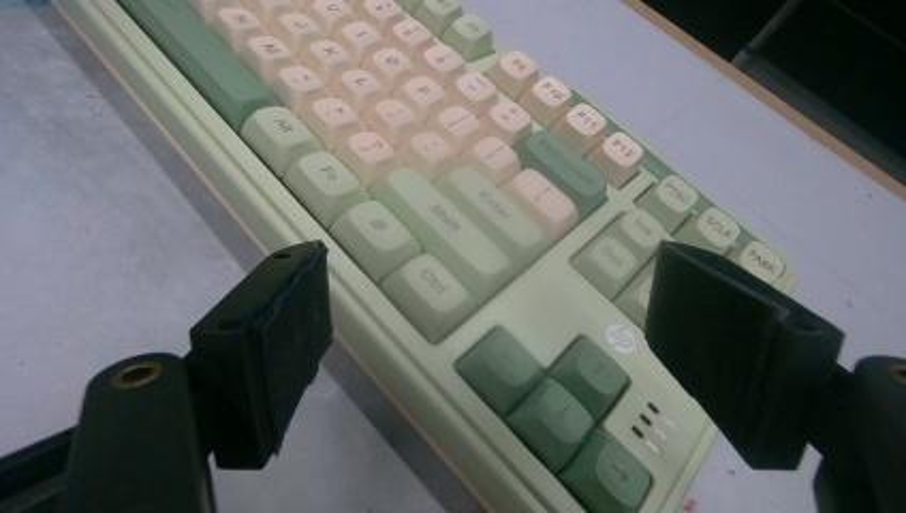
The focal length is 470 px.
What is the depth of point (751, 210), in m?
0.263
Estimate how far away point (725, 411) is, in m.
0.075
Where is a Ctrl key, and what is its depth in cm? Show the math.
Pixel: (424, 287)
Edges: (402, 265), (456, 325)
Size in the image = √((456 - 402)² + (325 - 265)²) = 81 px
Real size ≈ 2.3 cm
Depth = focal length × real size / size in the image = 470 × 2.3 / 81 = 13.3 cm
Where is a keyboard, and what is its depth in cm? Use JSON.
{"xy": [385, 137], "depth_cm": 16.1}
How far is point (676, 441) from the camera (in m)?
0.130
